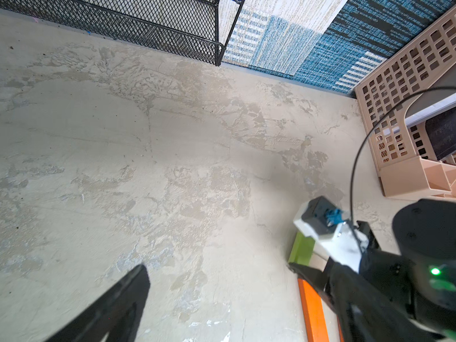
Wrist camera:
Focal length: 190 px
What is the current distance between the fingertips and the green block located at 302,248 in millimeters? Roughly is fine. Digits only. 248
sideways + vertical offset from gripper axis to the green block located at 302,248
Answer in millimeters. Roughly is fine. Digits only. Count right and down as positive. (91, 165)
